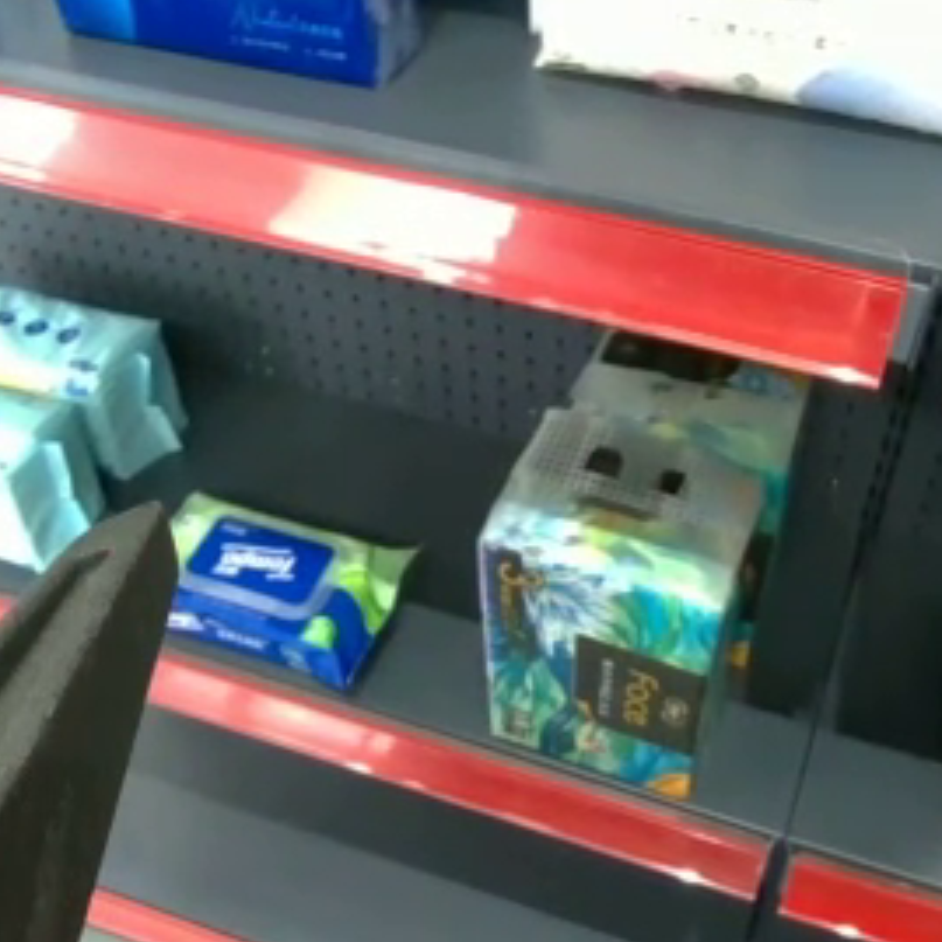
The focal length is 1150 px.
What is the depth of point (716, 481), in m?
0.62
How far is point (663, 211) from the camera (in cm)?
41.9
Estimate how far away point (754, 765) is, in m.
0.73
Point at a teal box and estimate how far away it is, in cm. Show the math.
Pixel: (625, 516)
Opposite edges: (483, 555), (726, 633)
Apparent size = sqrt((726 - 483)^2 + (633 - 555)^2) = 255 px
True size: about 13.4 cm
Distance = focal length * true size / apparent size = 1150 * 13.4 / 255 = 60.4 cm
